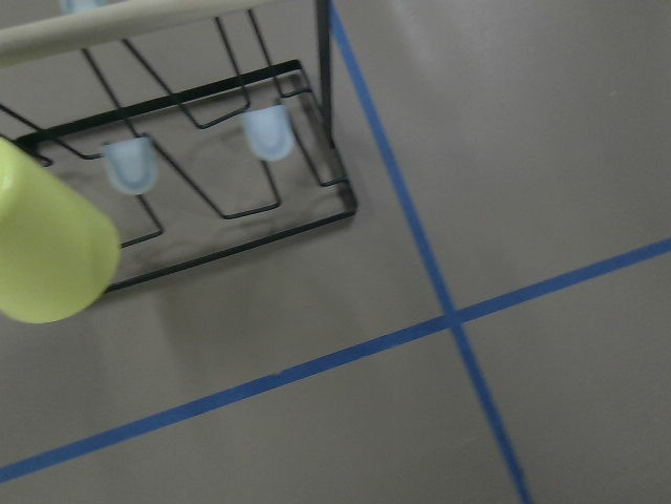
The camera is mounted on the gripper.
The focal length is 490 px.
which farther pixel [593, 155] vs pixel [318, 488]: Pixel [593, 155].
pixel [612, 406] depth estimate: 34.9 centimetres.
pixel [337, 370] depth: 35.0 centimetres.
